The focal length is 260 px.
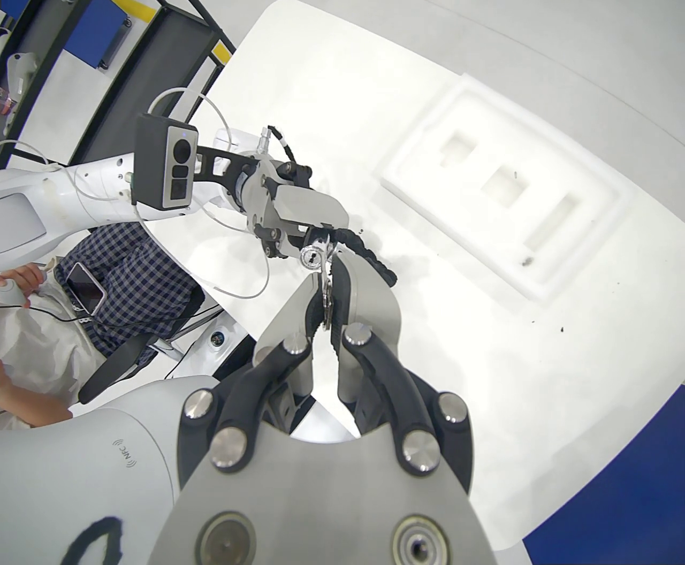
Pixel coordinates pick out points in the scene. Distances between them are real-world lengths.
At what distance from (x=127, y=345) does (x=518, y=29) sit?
5.626ft

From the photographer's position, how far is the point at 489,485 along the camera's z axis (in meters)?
0.392

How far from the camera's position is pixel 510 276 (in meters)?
0.363

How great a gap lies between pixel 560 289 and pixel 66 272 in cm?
112.8

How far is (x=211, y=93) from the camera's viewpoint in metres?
0.541

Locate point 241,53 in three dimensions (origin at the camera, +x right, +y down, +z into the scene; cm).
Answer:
(-20.2, -47.8, 52.4)

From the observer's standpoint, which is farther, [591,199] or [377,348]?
[591,199]

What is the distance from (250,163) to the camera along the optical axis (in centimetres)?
27.6

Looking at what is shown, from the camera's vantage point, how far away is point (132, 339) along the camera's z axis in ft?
1.933

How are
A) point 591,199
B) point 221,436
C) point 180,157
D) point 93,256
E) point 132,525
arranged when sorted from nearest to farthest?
point 221,436 < point 180,157 < point 132,525 < point 591,199 < point 93,256

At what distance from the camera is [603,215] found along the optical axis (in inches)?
13.05

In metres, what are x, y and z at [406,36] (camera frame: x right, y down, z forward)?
(0.309, -1.012, 1.019)

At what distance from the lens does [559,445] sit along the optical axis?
0.368 m

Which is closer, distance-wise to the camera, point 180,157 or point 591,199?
point 180,157

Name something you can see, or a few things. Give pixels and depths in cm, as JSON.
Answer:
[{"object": "foam tray", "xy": [409, 159], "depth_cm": 40.3}]

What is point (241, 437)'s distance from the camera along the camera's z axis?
5.8 cm

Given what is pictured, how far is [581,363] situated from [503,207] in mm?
269

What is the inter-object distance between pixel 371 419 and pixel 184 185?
0.742ft
